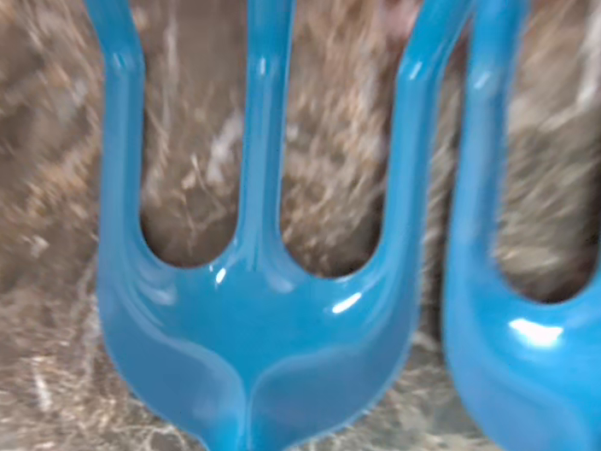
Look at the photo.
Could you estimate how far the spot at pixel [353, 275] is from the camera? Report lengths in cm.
13.1 cm
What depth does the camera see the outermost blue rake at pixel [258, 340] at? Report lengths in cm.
12.7 cm
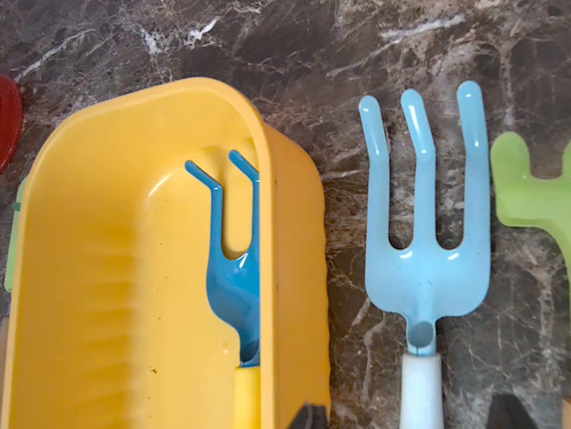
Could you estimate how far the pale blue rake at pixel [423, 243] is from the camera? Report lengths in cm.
18.6 cm
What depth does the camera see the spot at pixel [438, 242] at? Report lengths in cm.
18.9 cm
